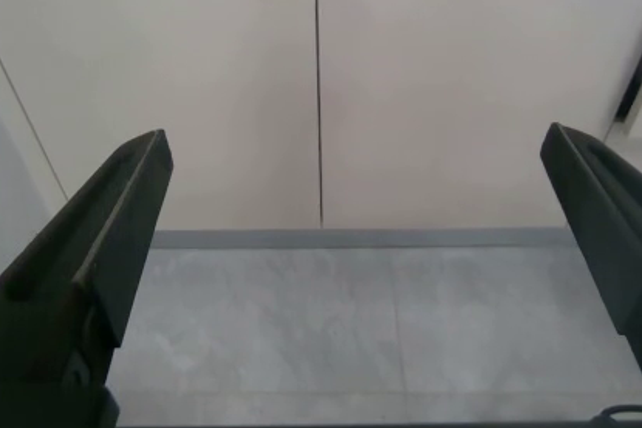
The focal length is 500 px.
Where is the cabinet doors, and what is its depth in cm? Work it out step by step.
Position in the image: (449, 37)
Endpoints: (321, 54), (638, 54)
Span in the image = 638 - 321 = 317 px
Real span ~ 40.1 cm
Depth = focal length * real span / span in the image = 500 * 40.1 / 317 = 63.2 cm
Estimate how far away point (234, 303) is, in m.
0.895
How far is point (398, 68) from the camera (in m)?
0.640
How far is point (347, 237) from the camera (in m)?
0.959
